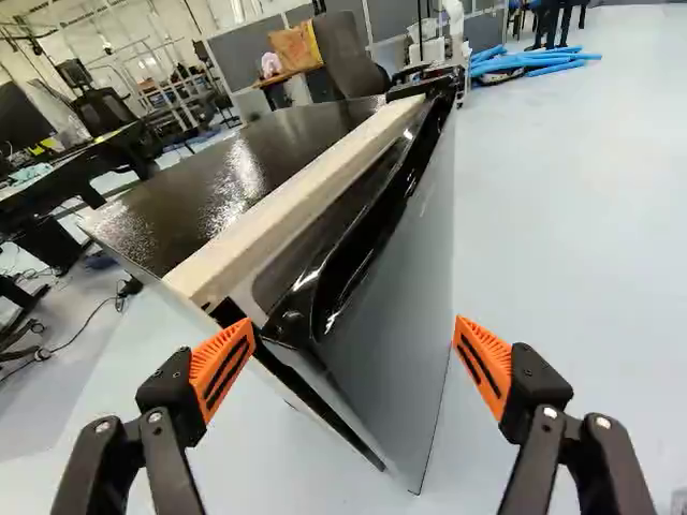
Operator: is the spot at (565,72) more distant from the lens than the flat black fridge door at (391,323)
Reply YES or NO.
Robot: YES
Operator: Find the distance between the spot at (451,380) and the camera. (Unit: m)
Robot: roughly 0.837 meters
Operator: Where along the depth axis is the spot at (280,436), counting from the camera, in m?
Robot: roughly 0.852 meters
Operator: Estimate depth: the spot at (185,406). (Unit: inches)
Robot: roughly 4.4 inches
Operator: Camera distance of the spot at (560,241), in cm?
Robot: roughly 113.3 centimeters
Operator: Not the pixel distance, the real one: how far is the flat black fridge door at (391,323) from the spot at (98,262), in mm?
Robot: roughly 3112 millimeters
